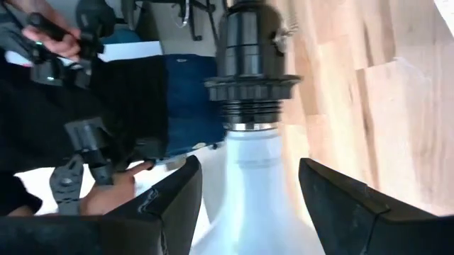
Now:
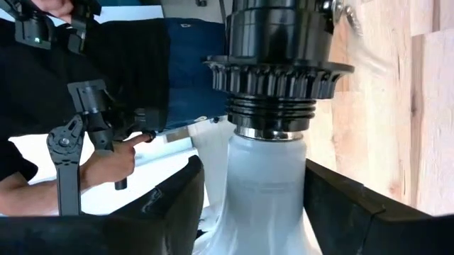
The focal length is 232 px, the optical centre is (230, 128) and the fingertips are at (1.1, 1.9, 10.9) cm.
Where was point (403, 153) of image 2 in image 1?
[365, 165]
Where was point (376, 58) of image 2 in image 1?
[334, 88]
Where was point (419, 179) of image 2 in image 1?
[380, 187]
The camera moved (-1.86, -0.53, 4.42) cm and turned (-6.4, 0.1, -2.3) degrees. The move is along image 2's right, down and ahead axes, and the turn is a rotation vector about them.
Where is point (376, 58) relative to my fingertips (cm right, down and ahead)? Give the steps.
Same point in image 1: (334, 88)
Lens distortion: small
Corrected for the turn = (334, 88) rotated by (6.4, -0.1, 2.3) degrees = (338, 65)
Disparity in x = 338 − 376 = -38 px
Pixels from centre = 338 − 230 = 108 px
Depth = (focal length × move right − pixels from centre × move ahead) ÷ disparity = (232 × (-1.86) − 108 × 4.42) ÷ (-38) = (-431.52 − 477.36) ÷ (-38) = -908.88 ÷ (-38) = 23.9 cm
Right of the camera ≈ 15.2 cm
Down from the camera ≈ -7.4 cm
Offset = (right, down, depth) − fingertips = (15.2, -7.4, 23.9) − (1.1, 1.9, 10.9) = (14.1, -9.3, 13.0) cm
Between the fingers? no
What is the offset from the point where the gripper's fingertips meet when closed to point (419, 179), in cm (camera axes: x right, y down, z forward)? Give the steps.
Same point in image 1: (380, 187)
Lens distortion: small
Corrected for the turn = (380, 187) rotated by (6.4, -0.1, 2.3) degrees = (374, 166)
Disparity in x = 374 − 419 = -45 px
Pixels from centre = 374 − 230 = 144 px
Depth = (focal length × move right − pixels from centre × move ahead) ÷ disparity = (232 × (-1.86) − 144 × 4.42) ÷ (-45) = (-431.52 − 636.48) ÷ (-45) = -1068 ÷ (-45) = 23.7 cm
Right of the camera ≈ 19.6 cm
Down from the camera ≈ 5.3 cm
Offset = (right, down, depth) − fingertips = (19.6, 5.3, 23.7) − (1.1, 1.9, 10.9) = (18.5, 3.4, 12.8) cm
Between the fingers? no
